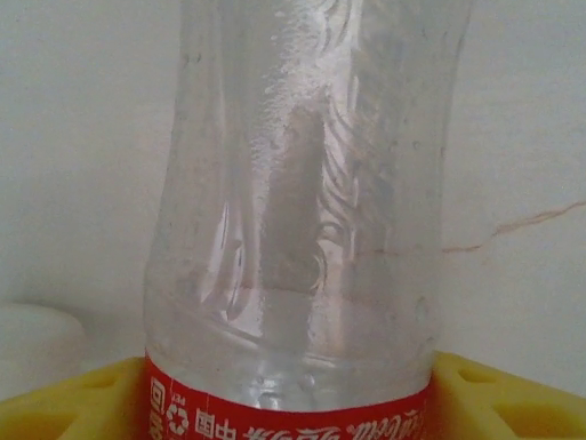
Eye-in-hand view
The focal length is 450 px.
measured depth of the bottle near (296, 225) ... 11.8 cm.
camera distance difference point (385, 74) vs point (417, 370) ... 3.8 cm.
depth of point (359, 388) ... 7.2 cm.
